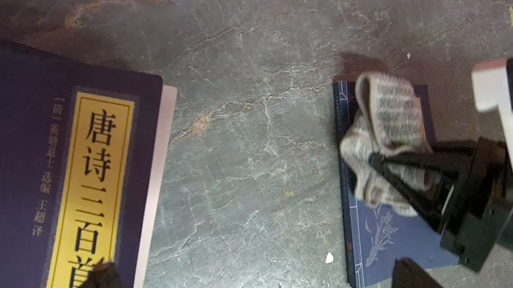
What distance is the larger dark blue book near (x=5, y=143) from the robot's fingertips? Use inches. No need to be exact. 5 inches
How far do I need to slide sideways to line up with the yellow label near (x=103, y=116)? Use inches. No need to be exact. 3 inches left
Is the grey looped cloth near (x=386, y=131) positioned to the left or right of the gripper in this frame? right
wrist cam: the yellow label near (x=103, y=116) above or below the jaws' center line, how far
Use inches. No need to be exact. 1 inch up
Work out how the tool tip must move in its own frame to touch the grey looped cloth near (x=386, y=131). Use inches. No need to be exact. 5 inches right, 2 inches down, 7 inches forward
